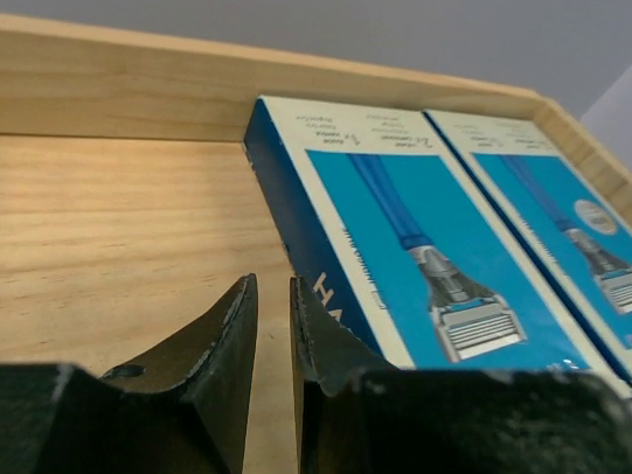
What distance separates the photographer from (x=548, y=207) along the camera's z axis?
0.909 feet

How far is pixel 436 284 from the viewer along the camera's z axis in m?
0.197

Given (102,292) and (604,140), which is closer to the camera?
(102,292)

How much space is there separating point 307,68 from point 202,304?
13.5 cm

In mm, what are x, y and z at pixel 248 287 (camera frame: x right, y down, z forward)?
(-19, 14, 129)

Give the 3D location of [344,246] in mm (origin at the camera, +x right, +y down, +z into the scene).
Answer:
(11, 4, 190)

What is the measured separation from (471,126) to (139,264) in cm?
22.8

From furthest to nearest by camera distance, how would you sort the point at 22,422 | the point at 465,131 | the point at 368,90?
the point at 465,131
the point at 368,90
the point at 22,422

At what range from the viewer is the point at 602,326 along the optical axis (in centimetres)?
21.9

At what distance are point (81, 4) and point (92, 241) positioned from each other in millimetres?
194

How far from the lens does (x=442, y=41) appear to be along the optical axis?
0.445 meters

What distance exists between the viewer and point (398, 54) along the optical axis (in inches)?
17.13

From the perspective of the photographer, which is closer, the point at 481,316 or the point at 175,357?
the point at 175,357

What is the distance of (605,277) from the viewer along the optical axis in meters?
0.250

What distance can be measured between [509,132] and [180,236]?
0.787 ft

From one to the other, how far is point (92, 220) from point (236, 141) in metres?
0.095

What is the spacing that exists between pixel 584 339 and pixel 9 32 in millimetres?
273

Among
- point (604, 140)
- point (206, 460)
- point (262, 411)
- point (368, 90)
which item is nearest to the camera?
point (206, 460)

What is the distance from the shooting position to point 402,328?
173 millimetres

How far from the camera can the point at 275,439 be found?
0.163 meters

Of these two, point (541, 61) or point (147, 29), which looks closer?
point (147, 29)

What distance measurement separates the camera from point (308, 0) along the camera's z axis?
0.353m

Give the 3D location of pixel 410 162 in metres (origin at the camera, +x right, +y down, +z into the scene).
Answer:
(0.051, -0.040, 0.252)
